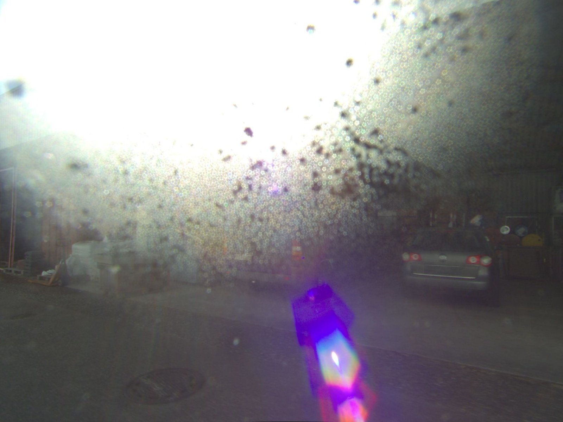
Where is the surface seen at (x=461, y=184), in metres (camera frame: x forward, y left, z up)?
(16.72, -8.80, 1.26)

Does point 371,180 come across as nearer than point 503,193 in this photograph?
No

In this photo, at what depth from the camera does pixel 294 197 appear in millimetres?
6469

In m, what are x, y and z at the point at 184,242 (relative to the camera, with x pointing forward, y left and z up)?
(8.65, 2.41, -0.76)

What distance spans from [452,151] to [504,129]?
2.70 m

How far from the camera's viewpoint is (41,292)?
7.69 meters

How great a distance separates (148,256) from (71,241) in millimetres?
4466

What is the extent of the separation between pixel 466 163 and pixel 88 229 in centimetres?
1501

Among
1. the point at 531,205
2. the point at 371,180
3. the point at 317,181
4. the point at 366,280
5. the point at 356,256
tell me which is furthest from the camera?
the point at 317,181

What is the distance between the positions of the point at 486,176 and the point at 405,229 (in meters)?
4.48

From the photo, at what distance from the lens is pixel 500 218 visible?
47.2 ft

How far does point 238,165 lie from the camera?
1847cm

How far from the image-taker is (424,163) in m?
15.7

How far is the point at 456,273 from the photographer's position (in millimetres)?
6064

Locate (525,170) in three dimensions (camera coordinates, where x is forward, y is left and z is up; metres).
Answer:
(15.24, -10.87, 1.74)

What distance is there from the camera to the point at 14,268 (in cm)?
1058

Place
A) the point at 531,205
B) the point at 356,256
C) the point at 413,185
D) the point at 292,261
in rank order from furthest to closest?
1. the point at 413,185
2. the point at 531,205
3. the point at 356,256
4. the point at 292,261

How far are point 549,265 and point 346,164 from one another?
881cm

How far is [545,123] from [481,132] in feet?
5.59

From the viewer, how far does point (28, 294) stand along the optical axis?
7568 mm

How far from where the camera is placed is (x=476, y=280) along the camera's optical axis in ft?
19.1

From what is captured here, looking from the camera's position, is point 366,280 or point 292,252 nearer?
point 292,252
